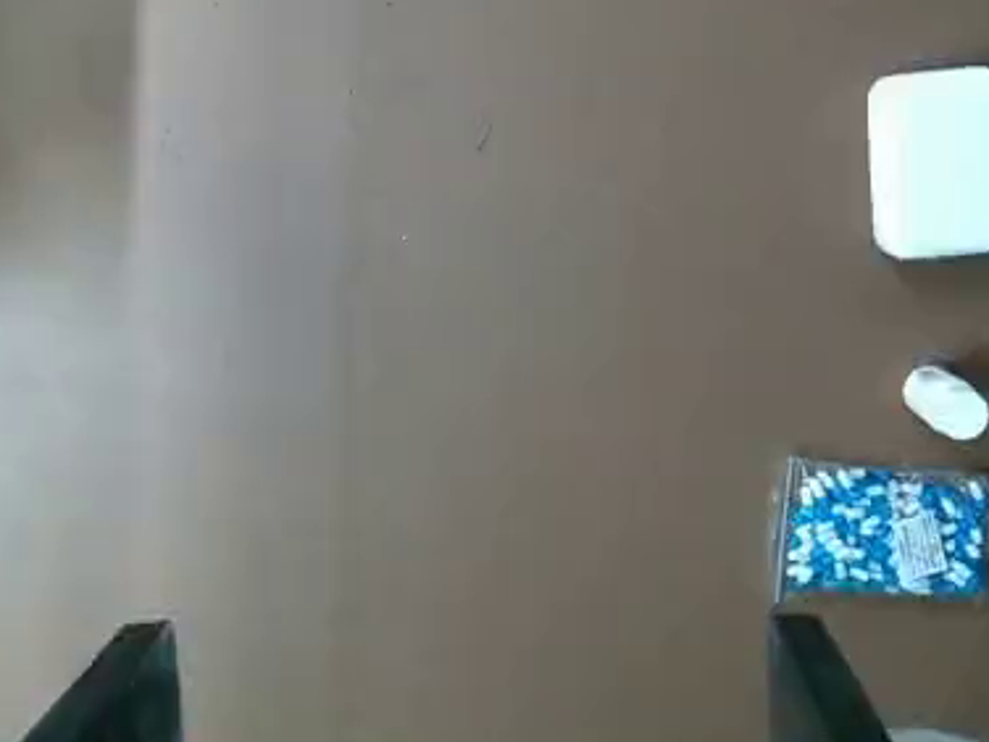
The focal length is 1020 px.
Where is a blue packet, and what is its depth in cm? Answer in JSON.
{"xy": [864, 530], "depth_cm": 64.7}
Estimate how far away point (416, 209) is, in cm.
62.7
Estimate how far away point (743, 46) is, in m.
0.613
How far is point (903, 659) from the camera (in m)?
0.669
